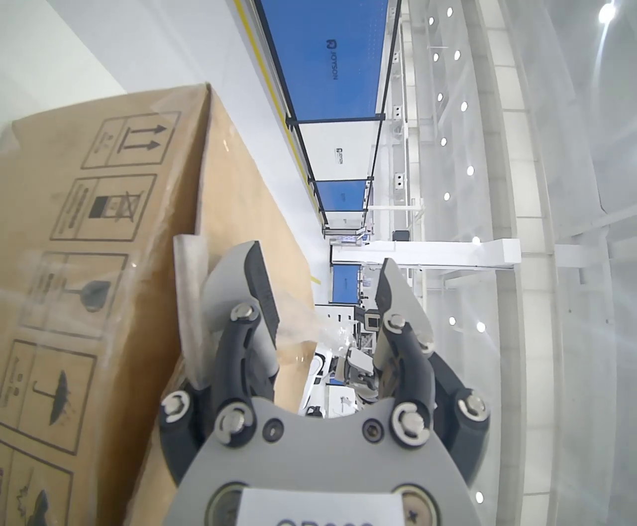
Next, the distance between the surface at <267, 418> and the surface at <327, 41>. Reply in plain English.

The estimated distance from the surface at <327, 41> to the surface at <267, 418> is 260.9 centimeters.

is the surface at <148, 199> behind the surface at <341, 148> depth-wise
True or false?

false

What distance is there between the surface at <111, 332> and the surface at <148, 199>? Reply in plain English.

A straight line from the surface at <111, 332> to the surface at <148, 199> would be 5.2 centimeters long.

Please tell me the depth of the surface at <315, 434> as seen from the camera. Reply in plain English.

From where the picture was taken, the surface at <315, 434> is about 6.0 centimeters away.

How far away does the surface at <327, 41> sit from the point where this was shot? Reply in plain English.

The range from the camera to the surface at <327, 41> is 187.7 centimeters.

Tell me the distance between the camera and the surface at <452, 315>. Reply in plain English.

The surface at <452, 315> sits 872.4 centimeters from the camera.

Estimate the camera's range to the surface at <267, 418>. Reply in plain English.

In camera coordinates, the surface at <267, 418> has a depth of 6.4 centimeters.

